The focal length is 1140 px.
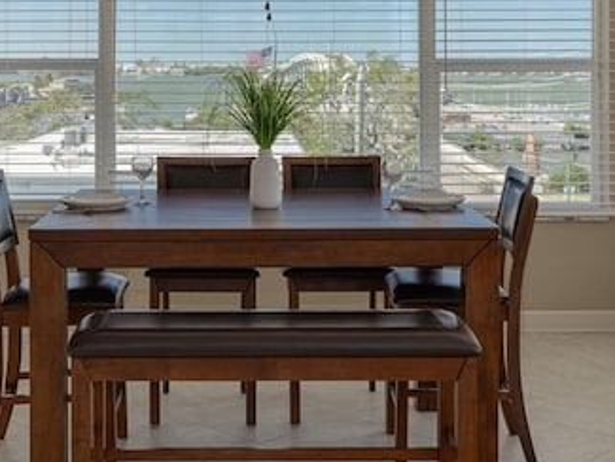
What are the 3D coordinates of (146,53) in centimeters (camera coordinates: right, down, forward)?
(-85, -93, 592)

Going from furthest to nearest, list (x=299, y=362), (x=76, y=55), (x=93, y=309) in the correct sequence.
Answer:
(x=76, y=55), (x=93, y=309), (x=299, y=362)

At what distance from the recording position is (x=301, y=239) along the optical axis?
3.46 m

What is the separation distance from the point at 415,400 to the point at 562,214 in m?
1.74

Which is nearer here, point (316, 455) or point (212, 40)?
point (316, 455)

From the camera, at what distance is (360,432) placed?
14.2 ft

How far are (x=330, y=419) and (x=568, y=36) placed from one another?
2646mm

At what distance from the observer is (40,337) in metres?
3.43

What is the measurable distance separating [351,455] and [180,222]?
893mm

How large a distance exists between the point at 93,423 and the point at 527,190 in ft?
5.50

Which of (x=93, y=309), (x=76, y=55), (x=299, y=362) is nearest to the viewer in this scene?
(x=299, y=362)

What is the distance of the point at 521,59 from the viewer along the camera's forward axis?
19.7ft

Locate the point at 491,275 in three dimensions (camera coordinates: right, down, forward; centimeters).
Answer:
(56, 14, 353)

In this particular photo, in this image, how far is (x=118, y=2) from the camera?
587 cm

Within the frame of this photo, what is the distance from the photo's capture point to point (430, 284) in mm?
4292

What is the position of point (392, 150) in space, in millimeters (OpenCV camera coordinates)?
(452, -428, 6045)

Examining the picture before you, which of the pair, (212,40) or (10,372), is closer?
(10,372)

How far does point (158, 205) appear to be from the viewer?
4099mm

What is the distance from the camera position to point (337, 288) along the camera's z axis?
4569mm

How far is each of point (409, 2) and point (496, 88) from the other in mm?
645

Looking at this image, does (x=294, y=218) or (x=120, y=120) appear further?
(x=120, y=120)

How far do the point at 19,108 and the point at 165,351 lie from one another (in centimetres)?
313

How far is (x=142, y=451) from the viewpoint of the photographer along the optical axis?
334 centimetres
